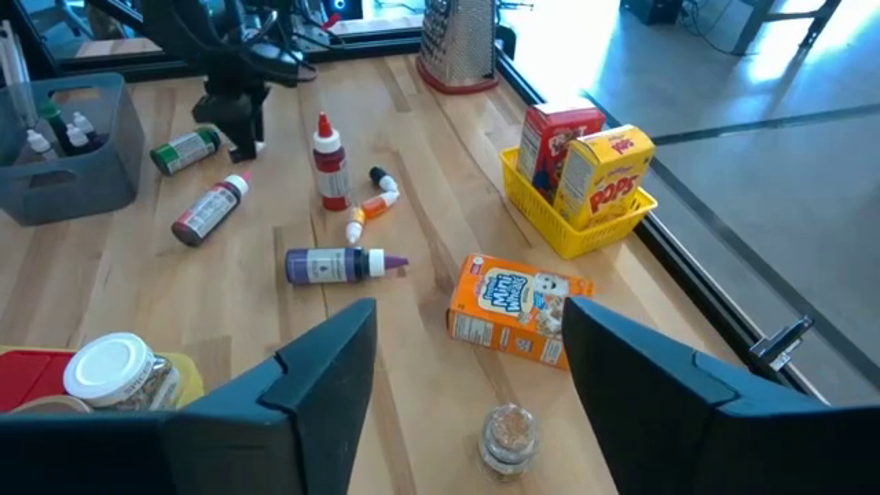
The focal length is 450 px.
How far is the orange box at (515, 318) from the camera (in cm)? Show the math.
Actual size ≈ 8.2 cm
Endpoints: (506, 351), (530, 266)
Size in the image = √((530 − 506)² + (351 − 266)²) = 88 px
Depth = focal length × actual size ÷ size in the image = 450 × 8.2 ÷ 88 = 41.9 cm
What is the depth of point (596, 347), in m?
0.089
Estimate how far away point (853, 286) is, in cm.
158.5
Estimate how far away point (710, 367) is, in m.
0.069
